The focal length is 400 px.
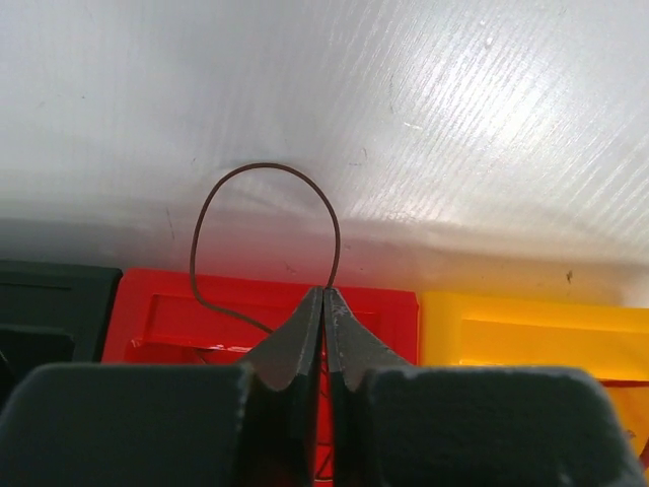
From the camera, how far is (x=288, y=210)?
174 mm

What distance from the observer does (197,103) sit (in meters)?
0.150

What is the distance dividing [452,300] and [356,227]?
0.167 ft

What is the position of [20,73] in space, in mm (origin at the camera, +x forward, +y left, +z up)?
(149, 114, 67)

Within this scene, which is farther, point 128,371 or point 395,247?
point 395,247

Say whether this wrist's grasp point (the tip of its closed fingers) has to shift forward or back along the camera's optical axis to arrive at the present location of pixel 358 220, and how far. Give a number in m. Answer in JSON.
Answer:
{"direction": "forward", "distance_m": 0.025}

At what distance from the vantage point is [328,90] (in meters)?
0.143

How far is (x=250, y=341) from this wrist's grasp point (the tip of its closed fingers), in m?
0.035

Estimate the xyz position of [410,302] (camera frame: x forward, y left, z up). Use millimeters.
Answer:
(166, -35, -21)

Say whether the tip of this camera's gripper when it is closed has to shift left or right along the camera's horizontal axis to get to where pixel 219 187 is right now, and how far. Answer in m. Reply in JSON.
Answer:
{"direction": "left", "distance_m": 0.043}

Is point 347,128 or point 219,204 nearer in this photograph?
point 347,128

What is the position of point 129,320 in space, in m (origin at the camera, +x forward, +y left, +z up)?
(0.158, 0.078, -0.027)

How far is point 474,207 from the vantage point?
0.166 m

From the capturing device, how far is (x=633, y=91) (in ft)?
0.439

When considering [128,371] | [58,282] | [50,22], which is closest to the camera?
[128,371]

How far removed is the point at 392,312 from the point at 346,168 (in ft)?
0.201

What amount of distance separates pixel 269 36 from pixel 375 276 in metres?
0.112

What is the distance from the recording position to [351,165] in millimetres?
160

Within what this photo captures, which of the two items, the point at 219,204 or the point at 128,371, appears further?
the point at 219,204

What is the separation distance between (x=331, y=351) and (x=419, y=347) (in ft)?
0.275

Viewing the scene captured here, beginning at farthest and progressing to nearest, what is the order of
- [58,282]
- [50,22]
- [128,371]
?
[58,282], [50,22], [128,371]

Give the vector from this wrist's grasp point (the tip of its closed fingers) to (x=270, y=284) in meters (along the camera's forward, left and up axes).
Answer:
(0.016, 0.021, 0.004)

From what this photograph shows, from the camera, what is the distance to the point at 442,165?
0.156 m

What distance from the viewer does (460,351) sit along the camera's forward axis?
0.156m

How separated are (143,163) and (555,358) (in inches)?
7.35

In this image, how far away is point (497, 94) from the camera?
0.454 feet
